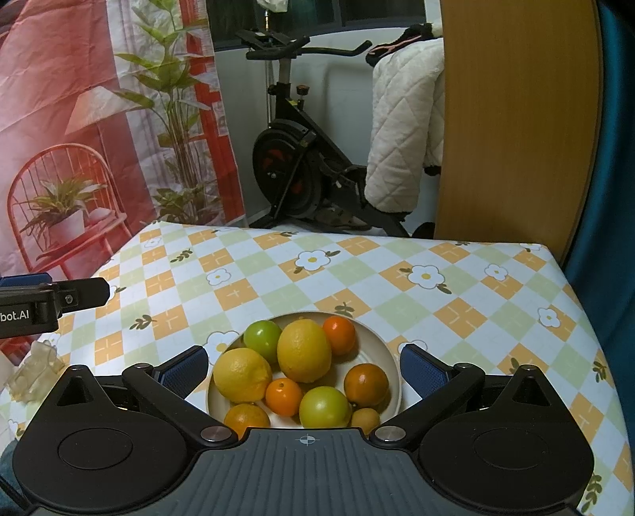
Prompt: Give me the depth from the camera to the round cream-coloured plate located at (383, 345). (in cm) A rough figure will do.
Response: About 30 cm from the camera.

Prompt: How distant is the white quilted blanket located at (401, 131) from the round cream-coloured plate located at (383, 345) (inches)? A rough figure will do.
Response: About 23 in apart.

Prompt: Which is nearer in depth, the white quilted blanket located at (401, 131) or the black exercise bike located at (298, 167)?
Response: The white quilted blanket is in front.

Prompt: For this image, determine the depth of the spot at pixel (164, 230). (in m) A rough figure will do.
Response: Maybe 0.63 m.

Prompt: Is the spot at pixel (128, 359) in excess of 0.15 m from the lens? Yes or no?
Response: yes

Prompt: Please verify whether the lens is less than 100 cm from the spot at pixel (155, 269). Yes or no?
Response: yes

